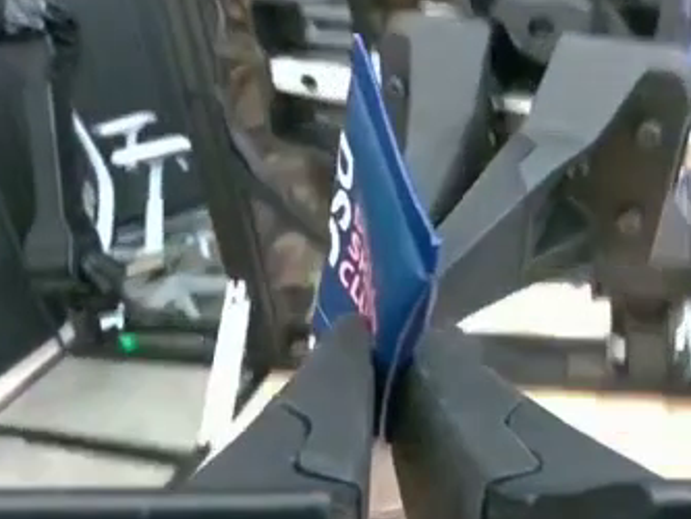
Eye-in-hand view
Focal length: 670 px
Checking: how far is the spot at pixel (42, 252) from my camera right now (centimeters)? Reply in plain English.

The spot at pixel (42, 252) sits 74.6 centimetres from the camera.

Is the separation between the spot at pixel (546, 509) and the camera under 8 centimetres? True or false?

True.

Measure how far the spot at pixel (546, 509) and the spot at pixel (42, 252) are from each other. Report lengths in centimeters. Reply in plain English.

The straight-line distance between the spot at pixel (546, 509) and the spot at pixel (42, 252) is 78.1 centimetres.

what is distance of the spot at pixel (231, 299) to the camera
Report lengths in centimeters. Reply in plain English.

The distance from the camera to the spot at pixel (231, 299) is 66.8 centimetres.

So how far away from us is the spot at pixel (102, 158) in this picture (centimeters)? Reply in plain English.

The estimated depth of the spot at pixel (102, 158) from the camera is 229.6 centimetres.

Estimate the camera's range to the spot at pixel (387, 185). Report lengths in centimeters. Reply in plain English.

The estimated depth of the spot at pixel (387, 185) from the camera is 9.4 centimetres.

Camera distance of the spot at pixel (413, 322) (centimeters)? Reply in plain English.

The camera sees the spot at pixel (413, 322) at a depth of 8.8 centimetres.

